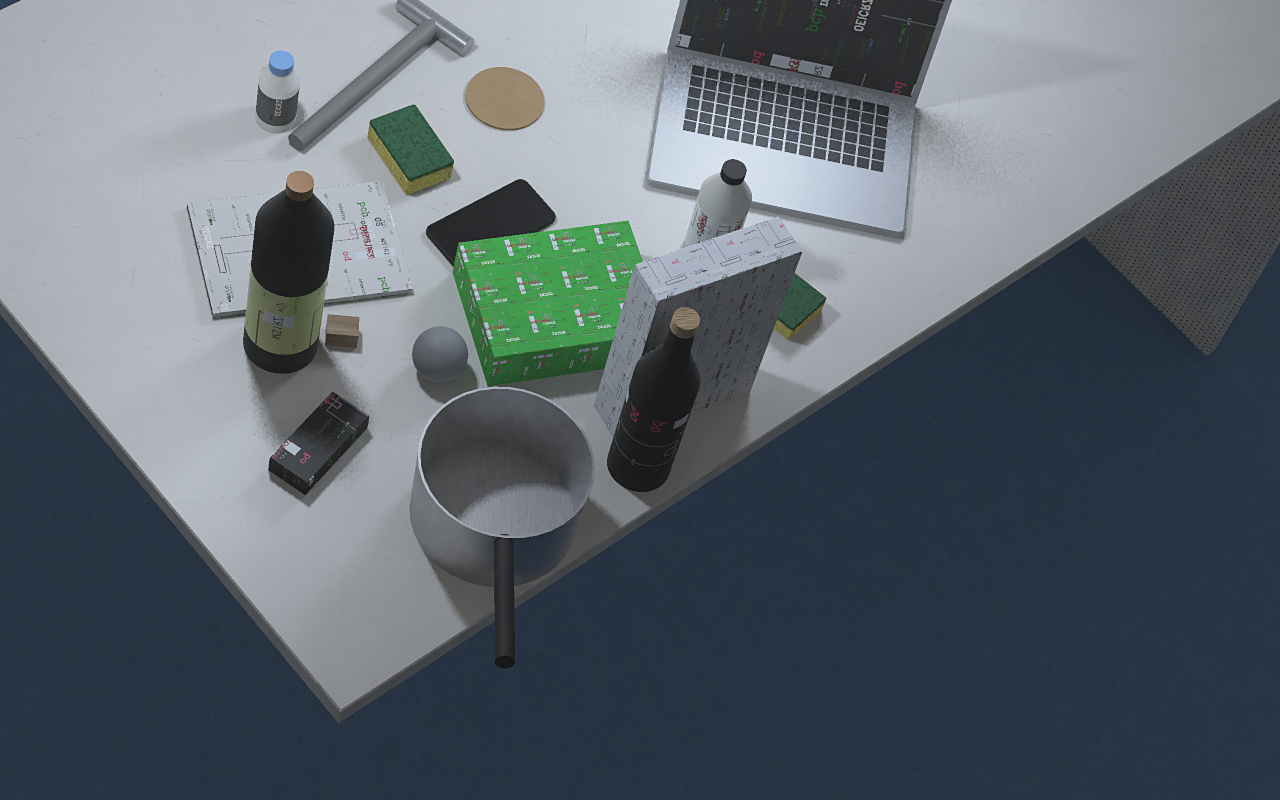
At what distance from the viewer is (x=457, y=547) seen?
313.7cm

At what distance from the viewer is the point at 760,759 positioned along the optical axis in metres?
4.064

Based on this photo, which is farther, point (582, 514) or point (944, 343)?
point (944, 343)

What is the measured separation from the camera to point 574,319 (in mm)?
3340

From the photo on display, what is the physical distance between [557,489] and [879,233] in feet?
1.931

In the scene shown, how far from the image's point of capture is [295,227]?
309.2 cm

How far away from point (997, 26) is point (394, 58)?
83.4cm

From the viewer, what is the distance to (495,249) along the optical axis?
132.93 inches

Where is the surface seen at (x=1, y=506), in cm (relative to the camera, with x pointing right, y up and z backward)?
(-92.3, -15.4, -407.5)

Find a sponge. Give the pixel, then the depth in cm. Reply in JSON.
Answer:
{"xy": [410, 149], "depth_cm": 347.3}

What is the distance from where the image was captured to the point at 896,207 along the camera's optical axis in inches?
141.22

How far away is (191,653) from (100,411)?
84.5 centimetres

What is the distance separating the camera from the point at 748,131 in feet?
11.852

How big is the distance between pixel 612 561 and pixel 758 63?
0.887m

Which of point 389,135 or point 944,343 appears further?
point 944,343

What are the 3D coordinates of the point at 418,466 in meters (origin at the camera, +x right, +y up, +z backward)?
(-0.246, -0.074, -3.127)

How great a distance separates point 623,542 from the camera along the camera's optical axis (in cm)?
422.6

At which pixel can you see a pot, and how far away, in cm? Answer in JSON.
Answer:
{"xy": [500, 493], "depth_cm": 325.7}
